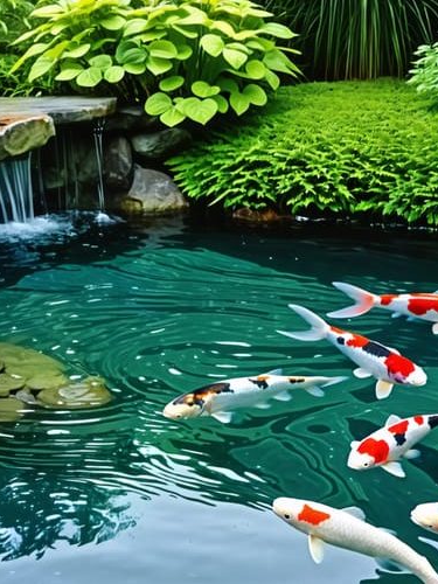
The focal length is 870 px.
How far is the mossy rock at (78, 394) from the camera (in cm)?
442.2
